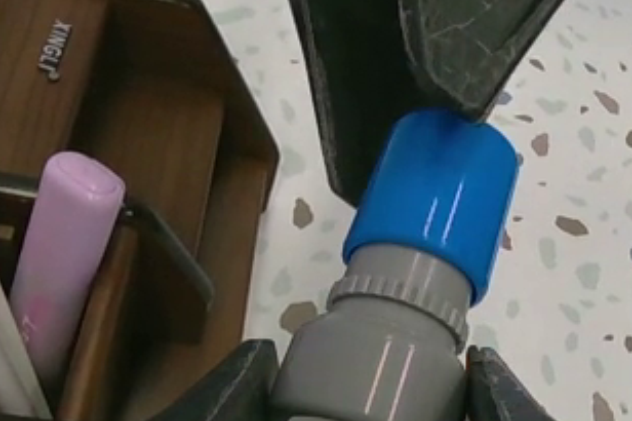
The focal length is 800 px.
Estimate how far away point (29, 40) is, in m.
0.28
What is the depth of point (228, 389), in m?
0.11
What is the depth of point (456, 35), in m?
0.14
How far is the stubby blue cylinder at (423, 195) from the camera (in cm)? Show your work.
True size ~ 2.5 cm
Edges: (371, 180), (503, 220)
Size in the image = sqrt((503 - 371)**2 + (220 - 180)**2) = 138 px
Depth = focal length * true size / size in the image = 800 * 2.5 / 138 = 14.5 cm
